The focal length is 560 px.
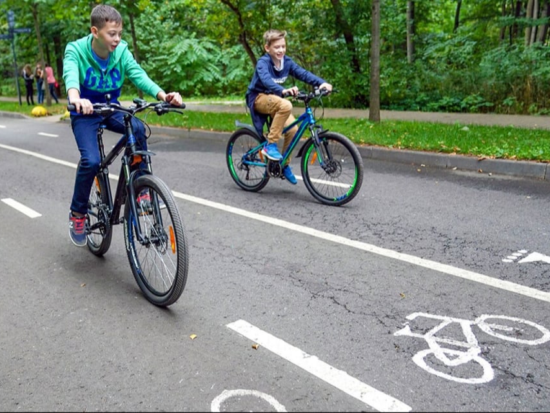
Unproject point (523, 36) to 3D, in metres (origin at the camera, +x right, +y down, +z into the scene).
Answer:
(12.76, -8.78, 30.05)

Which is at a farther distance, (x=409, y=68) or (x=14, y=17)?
(x=14, y=17)

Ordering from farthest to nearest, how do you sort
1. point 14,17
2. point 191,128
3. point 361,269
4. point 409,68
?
1. point 14,17
2. point 409,68
3. point 191,128
4. point 361,269

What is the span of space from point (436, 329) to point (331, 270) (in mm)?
1207

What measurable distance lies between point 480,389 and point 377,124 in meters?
9.55

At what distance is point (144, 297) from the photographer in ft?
13.4

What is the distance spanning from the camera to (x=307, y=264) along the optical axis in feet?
15.5

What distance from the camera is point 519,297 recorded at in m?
4.01

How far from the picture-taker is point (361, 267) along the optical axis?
15.2ft

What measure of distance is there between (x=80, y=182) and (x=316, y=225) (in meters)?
2.44

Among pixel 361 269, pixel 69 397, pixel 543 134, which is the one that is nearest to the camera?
pixel 69 397

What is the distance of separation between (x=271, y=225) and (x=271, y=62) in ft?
7.15

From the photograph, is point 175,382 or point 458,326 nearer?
point 175,382

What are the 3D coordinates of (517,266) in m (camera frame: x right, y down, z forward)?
(1.90, 0.47, 4.57)

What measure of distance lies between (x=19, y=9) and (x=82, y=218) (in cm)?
2445

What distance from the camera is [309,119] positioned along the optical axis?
263 inches

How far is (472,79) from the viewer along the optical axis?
15.5 meters

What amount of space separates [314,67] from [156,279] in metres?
14.7

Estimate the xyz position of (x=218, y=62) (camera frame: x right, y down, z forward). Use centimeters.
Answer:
(-319, -807, 3120)

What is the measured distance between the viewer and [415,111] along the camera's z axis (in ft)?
50.1

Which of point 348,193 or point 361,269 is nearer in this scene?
point 361,269

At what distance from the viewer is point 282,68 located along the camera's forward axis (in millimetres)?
6913

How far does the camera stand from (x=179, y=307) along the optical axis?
12.8 feet
